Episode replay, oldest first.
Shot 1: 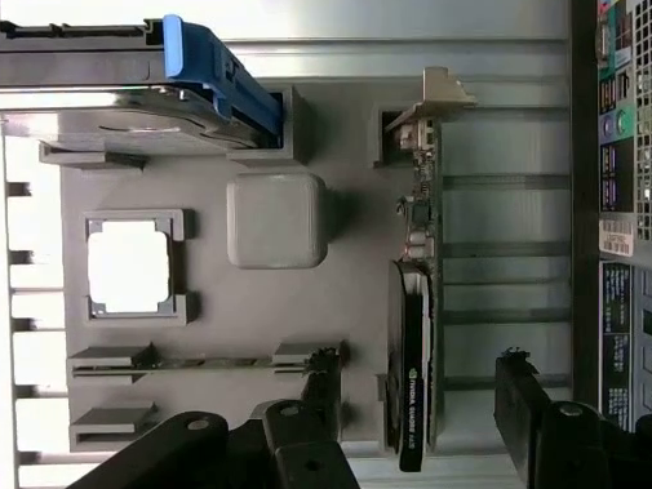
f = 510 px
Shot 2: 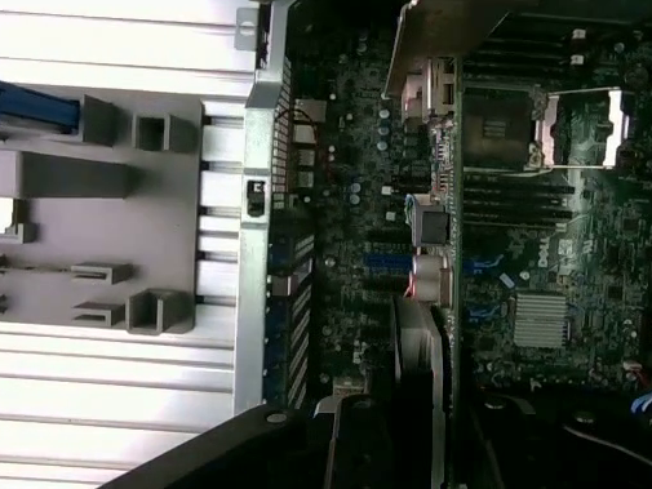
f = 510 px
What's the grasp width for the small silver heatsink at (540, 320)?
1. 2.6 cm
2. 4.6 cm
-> 2
